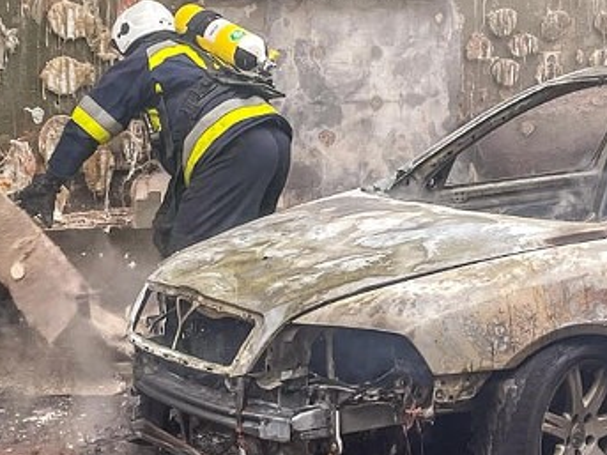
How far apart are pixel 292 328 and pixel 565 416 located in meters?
0.95

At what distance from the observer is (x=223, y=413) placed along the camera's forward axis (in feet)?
14.6

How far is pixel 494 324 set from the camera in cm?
431

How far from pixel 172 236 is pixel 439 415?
2.25 meters

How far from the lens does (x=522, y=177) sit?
5.96 metres

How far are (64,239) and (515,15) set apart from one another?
3.35m

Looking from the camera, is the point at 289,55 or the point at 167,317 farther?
the point at 289,55

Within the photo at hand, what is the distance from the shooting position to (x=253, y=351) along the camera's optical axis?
14.3ft

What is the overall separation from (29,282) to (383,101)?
107 inches

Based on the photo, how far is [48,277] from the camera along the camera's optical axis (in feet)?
22.1

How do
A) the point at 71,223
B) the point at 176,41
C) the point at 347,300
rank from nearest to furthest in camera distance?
the point at 347,300 < the point at 176,41 < the point at 71,223

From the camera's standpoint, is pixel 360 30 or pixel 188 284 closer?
pixel 188 284

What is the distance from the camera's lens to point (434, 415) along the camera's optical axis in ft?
14.2

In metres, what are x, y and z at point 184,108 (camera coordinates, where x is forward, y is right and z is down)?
(6.18, -0.54, -0.54)

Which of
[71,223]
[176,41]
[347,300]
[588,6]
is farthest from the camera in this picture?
[588,6]

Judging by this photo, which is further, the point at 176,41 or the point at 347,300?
the point at 176,41

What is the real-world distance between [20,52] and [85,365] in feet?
6.09

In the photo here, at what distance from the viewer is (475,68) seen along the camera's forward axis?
28.9 feet

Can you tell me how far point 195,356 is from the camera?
4702 millimetres

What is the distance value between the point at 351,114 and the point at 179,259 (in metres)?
3.40

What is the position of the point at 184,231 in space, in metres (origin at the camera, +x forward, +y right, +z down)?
(6.22, -0.54, 0.02)

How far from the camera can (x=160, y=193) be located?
308 inches

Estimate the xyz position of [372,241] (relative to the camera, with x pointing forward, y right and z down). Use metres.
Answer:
(4.82, 0.24, 0.05)
